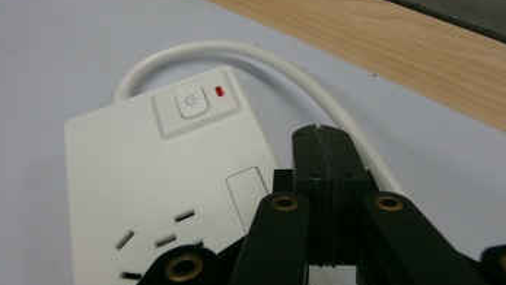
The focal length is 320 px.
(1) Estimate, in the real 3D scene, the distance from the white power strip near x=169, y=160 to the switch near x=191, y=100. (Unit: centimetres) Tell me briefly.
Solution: approx 3.1 cm
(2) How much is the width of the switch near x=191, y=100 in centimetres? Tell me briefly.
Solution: It measures about 1.3 cm.
